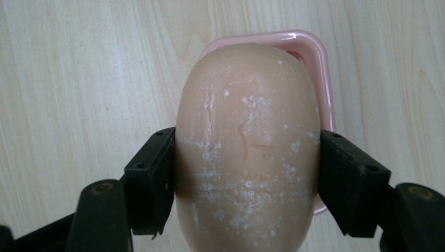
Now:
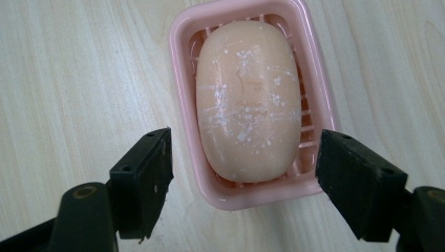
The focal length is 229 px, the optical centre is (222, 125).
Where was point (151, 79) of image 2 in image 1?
[172, 92]
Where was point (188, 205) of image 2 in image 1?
hidden
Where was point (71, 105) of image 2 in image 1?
[92, 108]
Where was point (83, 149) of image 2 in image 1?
[101, 151]
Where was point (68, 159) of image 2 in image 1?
[86, 158]
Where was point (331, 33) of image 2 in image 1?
[339, 70]
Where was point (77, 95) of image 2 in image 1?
[98, 98]
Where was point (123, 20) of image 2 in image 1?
[149, 32]
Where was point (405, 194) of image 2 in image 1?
on the gripper
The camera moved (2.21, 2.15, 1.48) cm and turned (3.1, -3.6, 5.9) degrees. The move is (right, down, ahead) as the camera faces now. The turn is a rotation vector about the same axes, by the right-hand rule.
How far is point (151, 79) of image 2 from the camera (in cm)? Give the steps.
Match in image 1: (172, 92)
Lens distortion: small
With the camera's turn undone = (172, 92) rotated by (-3.1, 3.6, -5.9) degrees = (185, 109)
Disparity in x = 185 − 151 = 34 px
Pixels from centre = 185 − 222 = -37 px
Depth = (focal length × move right − pixels from centre × move ahead) / disparity = (229 × 2.21 − (-37) × 1.48) / 34 = (506.09 − (-54.76)) / 34 = 560.85 / 34 = 16.5 cm
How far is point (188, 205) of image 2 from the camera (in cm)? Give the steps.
Match in image 1: hidden, so can't triangulate
Depth by eye ≈ 16.3 cm
